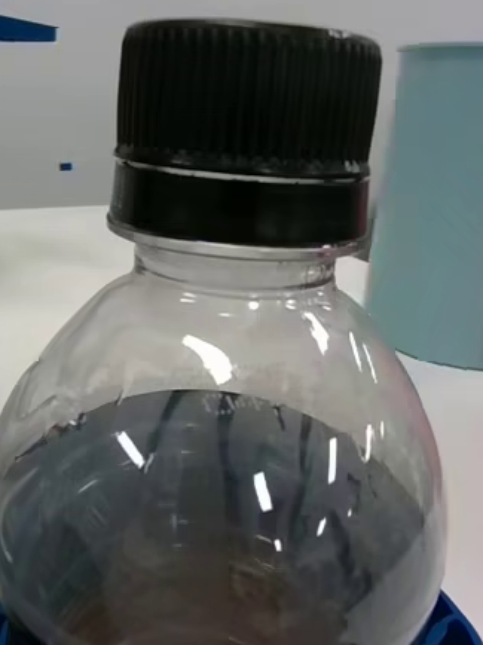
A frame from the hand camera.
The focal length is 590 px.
**If I'm looking through this camera, how far away is the surface at (421, 231), in feet? Format: JSON**
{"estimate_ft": 1.5}

**How far is the surface at (36, 82) from me, looking through this camera, in feet? Format: JSON**
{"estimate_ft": 4.3}

**Which is closer: the surface at (21, 231), the surface at (440, 17)? Format: JSON**
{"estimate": "surface at (21, 231)"}

**I want to know how far the surface at (63, 26) is from the camera. (in feet) Format: JSON**
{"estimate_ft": 4.3}

**Tell me the distance from the viewpoint to the surface at (436, 171). (in feet) Format: JSON**
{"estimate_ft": 1.4}

**Report the depth value at the surface at (394, 17). (in feet) Format: JSON**
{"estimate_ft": 5.9}

